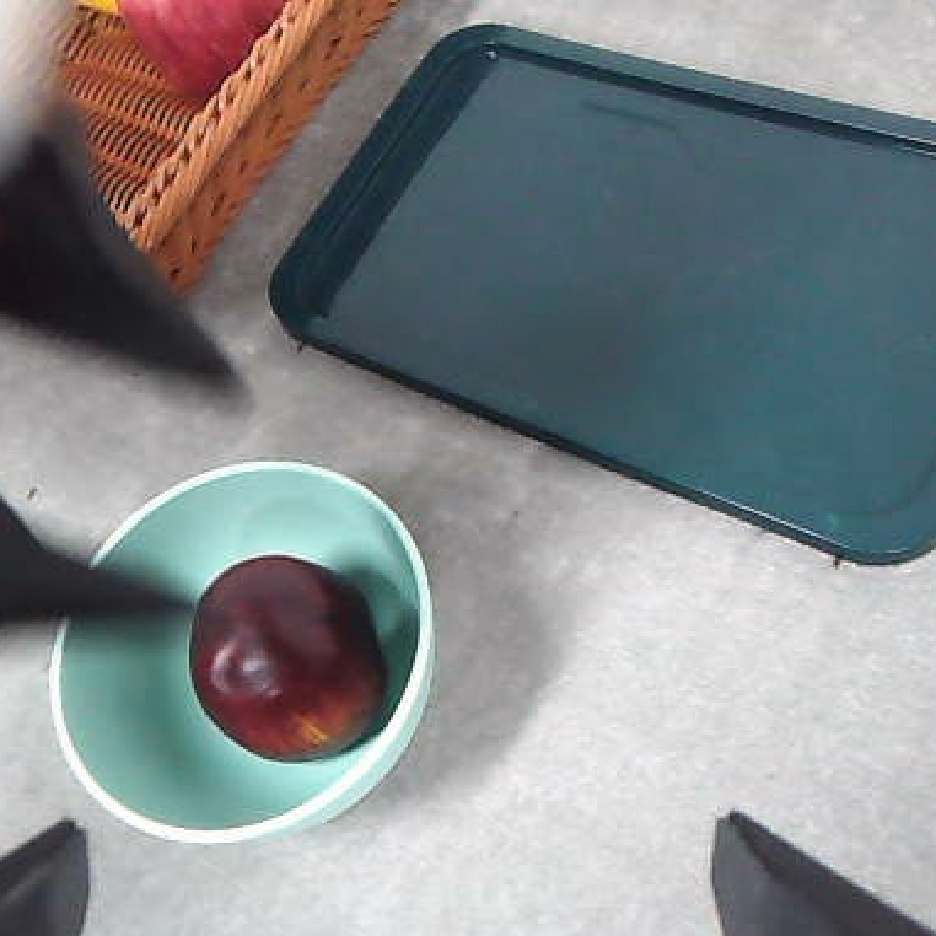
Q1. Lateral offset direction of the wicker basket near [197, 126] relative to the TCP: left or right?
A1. Left for the wicker basket near [197, 126].

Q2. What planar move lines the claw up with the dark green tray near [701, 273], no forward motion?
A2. 107 millimeters right and 33 millimeters up to line up with the dark green tray near [701, 273].

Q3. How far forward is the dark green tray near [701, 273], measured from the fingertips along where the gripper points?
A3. Around 305 millimeters to go.

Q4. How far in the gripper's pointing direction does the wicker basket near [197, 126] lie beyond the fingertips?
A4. 339 millimeters forward.

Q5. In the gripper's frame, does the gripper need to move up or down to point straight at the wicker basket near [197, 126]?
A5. In the end effector's frame, pointing straight at the wicker basket near [197, 126] requires the gripper to move up.

